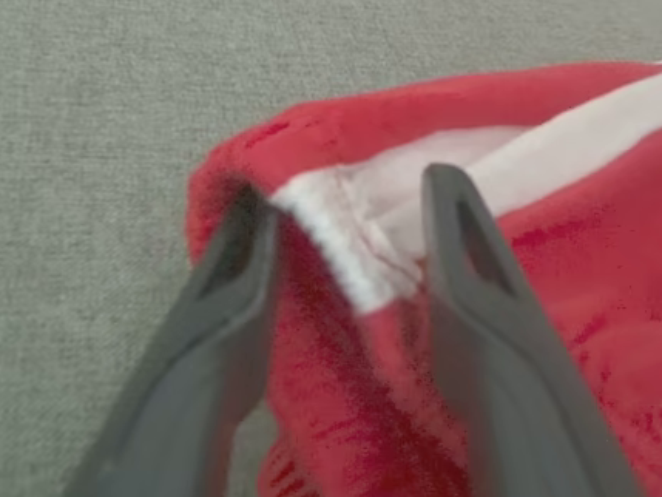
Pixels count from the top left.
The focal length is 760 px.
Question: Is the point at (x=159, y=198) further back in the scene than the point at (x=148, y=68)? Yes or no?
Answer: No

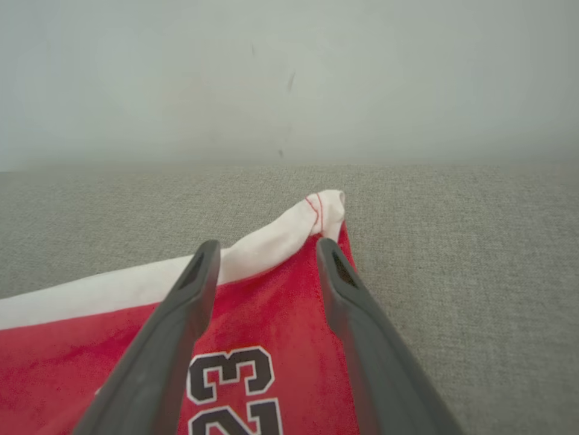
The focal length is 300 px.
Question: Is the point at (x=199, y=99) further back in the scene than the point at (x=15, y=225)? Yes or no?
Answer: Yes

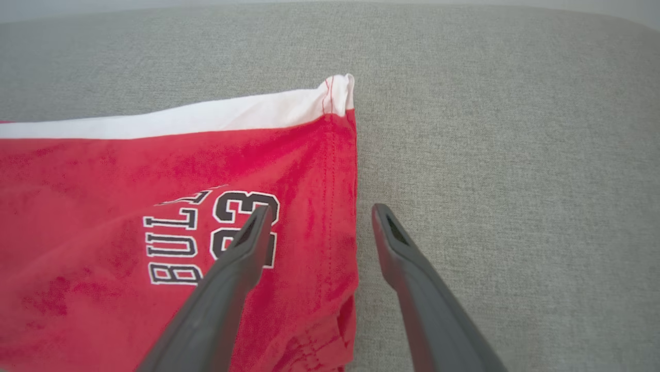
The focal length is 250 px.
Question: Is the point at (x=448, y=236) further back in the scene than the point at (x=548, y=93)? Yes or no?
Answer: No

